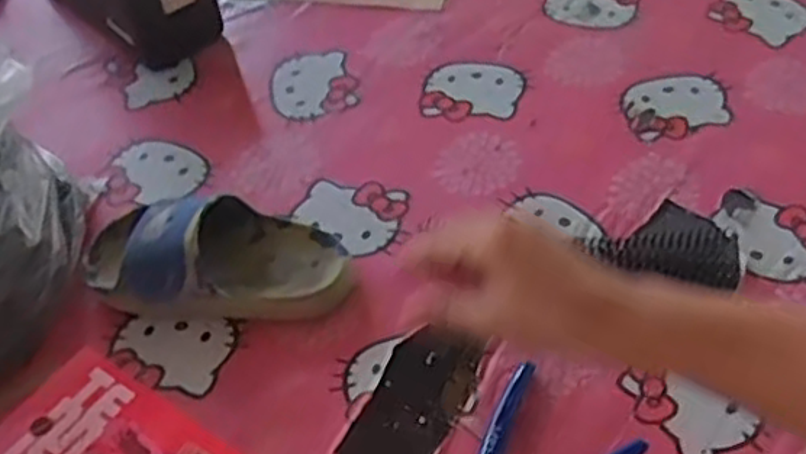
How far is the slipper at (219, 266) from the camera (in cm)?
57.0
